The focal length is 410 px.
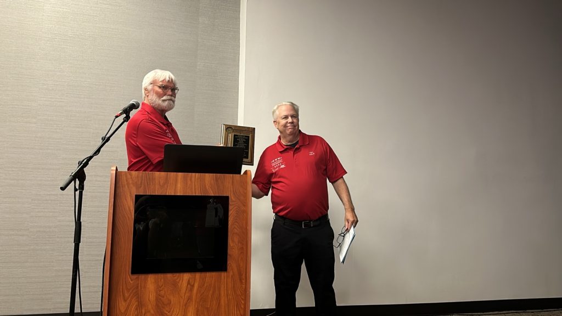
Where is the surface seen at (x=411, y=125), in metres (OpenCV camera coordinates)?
(1.23, -0.31, 3.91)

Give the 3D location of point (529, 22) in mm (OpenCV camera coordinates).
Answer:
(2643, -1442, 4398)

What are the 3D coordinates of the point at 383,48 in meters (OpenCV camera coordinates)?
(0.96, -1.04, 3.90)

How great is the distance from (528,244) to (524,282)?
0.36m

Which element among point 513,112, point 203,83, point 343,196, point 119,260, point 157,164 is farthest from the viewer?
point 513,112

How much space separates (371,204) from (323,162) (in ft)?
3.22

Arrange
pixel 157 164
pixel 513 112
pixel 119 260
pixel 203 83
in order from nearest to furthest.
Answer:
1. pixel 119 260
2. pixel 157 164
3. pixel 203 83
4. pixel 513 112

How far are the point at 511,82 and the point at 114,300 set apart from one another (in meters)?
4.22

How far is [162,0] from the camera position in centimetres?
347

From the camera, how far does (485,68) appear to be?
4.20m

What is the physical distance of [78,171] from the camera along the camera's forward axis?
6.46 feet

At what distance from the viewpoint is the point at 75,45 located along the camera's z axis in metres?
3.20

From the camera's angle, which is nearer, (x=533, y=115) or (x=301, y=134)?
(x=301, y=134)

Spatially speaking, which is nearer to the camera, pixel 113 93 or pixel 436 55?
pixel 113 93

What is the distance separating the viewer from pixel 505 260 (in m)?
3.97

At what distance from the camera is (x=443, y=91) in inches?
159

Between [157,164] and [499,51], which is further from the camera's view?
[499,51]

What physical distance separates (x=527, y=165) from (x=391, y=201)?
5.22ft

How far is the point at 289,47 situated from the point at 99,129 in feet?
5.58

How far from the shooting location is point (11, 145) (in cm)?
302

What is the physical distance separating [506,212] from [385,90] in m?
1.71

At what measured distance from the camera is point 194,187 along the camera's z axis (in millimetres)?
1816

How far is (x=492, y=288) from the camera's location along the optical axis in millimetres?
3875
